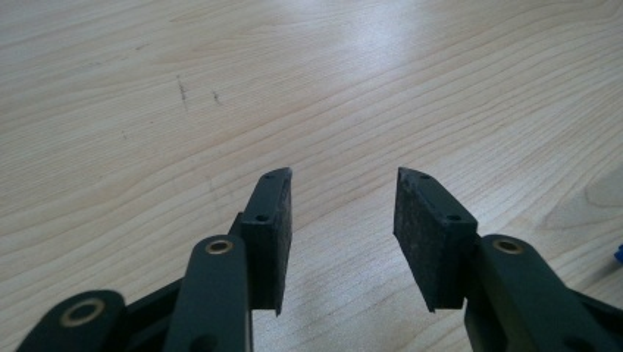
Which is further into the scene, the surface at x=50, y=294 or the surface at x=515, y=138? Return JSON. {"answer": "surface at x=515, y=138"}
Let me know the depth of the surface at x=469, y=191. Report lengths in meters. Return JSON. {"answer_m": 0.163}
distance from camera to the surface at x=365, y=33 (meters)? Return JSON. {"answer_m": 0.246}
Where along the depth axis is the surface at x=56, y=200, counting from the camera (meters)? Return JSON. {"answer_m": 0.181}
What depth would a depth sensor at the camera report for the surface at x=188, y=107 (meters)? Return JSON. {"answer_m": 0.215}
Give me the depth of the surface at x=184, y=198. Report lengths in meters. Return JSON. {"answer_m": 0.175}
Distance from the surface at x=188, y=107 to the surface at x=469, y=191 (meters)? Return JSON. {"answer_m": 0.180}
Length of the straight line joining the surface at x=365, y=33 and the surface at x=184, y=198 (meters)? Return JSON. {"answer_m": 0.180}
